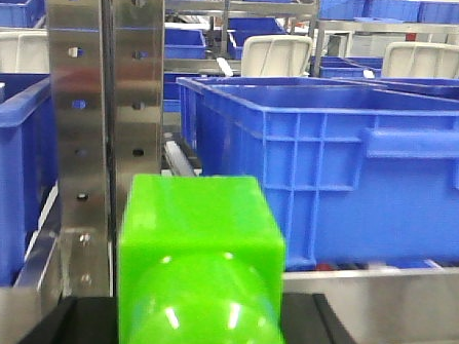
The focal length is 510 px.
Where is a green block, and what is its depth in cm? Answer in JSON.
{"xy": [199, 238], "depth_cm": 8.8}
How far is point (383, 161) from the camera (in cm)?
49.6
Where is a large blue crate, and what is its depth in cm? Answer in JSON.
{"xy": [361, 165], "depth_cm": 49.8}
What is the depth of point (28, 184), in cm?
45.5
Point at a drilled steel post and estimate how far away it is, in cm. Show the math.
Pixel: (106, 114)
Endpoints: (56, 128), (162, 128)
Apparent size = 162 − 56 = 106 px
Real size ≈ 10.7 cm
Depth = focal length × real size / apparent size = 510 × 10.7 / 106 = 51.5 cm
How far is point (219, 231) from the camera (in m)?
0.090
